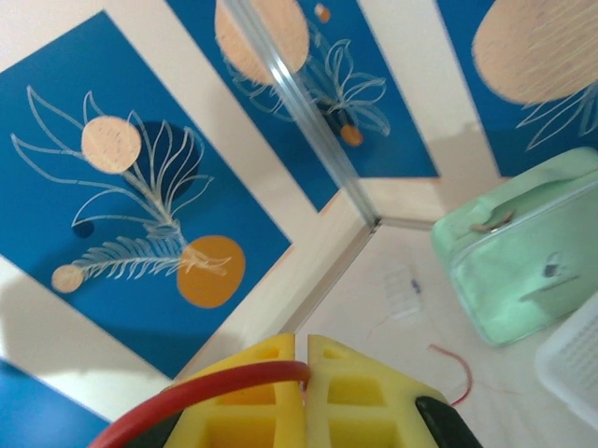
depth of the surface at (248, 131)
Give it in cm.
82.8 cm
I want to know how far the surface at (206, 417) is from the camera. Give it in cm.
6.1 cm
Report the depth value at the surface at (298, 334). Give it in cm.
86.6 cm
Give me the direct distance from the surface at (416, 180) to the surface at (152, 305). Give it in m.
0.634 m
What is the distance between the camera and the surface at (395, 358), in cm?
67.2 cm
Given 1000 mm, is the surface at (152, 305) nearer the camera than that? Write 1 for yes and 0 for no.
1
